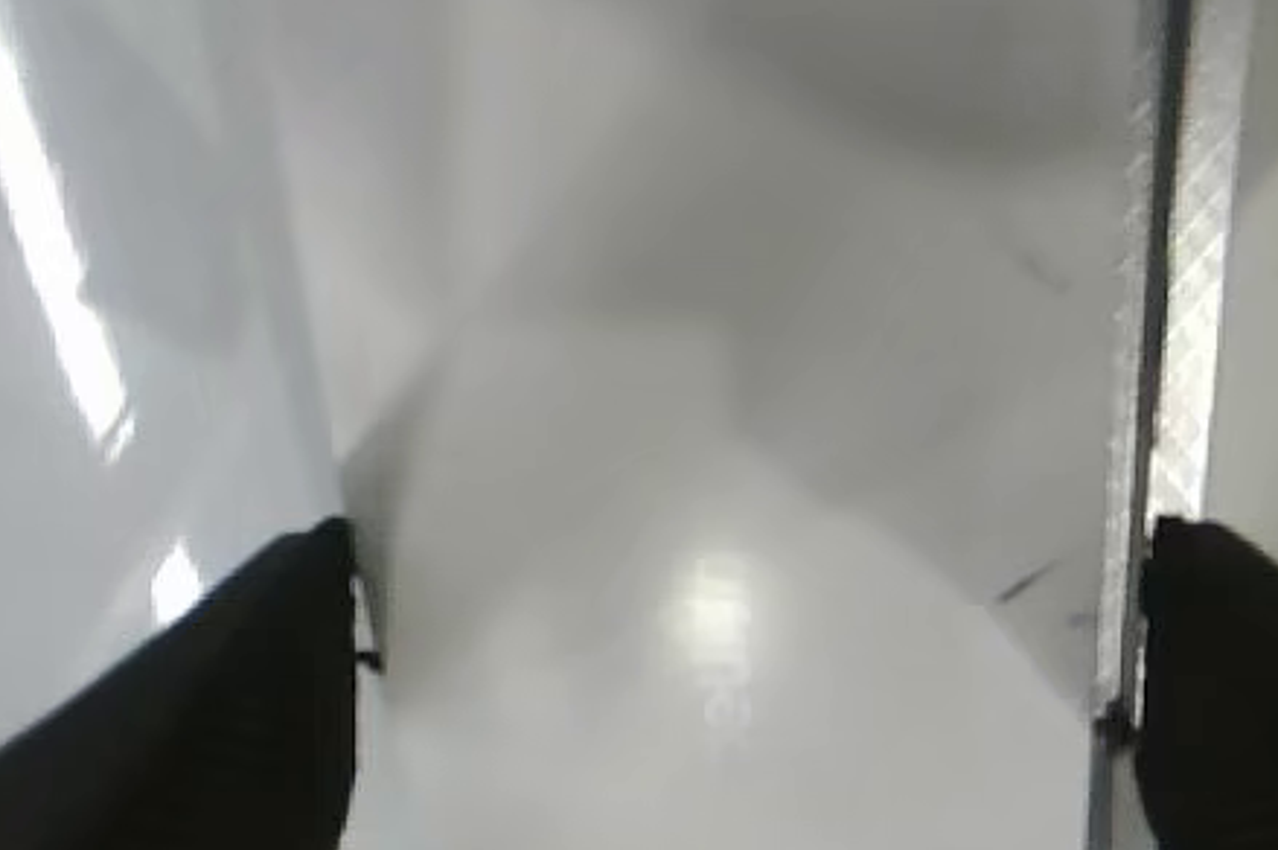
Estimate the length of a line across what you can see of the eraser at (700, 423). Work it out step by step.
Real size ~ 6.1 cm
Opposite edges: (342, 423), (1116, 423)
Size in the image = 1116 - 342 = 774 px
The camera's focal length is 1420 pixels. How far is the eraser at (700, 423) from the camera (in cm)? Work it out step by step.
Depth = focal length * real size / size in the image = 1420 * 6.1 / 774 = 11.2 cm
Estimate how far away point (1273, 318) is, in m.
0.146
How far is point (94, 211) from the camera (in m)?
0.152
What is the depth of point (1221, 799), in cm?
10.2
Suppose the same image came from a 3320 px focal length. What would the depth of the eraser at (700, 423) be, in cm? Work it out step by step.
Depth = focal length * real size / size in the image = 3320 * 6.1 / 774 = 26.2 cm
